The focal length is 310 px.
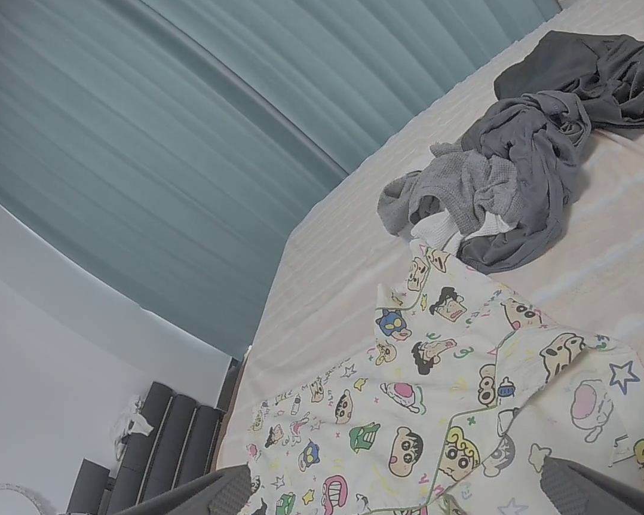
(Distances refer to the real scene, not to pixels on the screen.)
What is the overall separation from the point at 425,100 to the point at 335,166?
0.521 meters

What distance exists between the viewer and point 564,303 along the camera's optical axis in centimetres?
23.0

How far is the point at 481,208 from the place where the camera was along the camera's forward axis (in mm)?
344

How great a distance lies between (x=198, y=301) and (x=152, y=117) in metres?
1.191

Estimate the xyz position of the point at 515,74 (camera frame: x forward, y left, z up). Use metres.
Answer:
(0.450, -0.320, 0.342)

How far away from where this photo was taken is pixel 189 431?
1.828 m

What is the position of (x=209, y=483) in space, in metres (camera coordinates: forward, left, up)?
(0.069, 0.033, -0.058)

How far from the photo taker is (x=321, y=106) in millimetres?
1376

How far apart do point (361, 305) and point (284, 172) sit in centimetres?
118.4

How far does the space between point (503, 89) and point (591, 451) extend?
1.956 ft

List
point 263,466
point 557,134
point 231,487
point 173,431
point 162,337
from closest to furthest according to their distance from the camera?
point 231,487 < point 557,134 < point 263,466 < point 173,431 < point 162,337

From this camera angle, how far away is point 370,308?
506 mm

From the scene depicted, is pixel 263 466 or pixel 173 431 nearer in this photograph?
pixel 263 466

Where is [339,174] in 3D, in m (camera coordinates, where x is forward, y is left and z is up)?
(1.543, -0.079, 0.413)

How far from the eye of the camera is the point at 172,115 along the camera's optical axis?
4.777 feet

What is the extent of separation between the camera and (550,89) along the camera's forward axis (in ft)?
1.131

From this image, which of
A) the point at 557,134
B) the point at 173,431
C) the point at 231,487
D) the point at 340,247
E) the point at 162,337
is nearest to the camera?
the point at 231,487

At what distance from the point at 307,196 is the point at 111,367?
1683 millimetres

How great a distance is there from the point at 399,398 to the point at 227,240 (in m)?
1.680

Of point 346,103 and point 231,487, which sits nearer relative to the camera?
point 231,487

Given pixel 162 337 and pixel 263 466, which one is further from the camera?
pixel 162 337

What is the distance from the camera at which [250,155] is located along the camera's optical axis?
1540 mm

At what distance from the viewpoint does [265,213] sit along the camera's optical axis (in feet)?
5.639
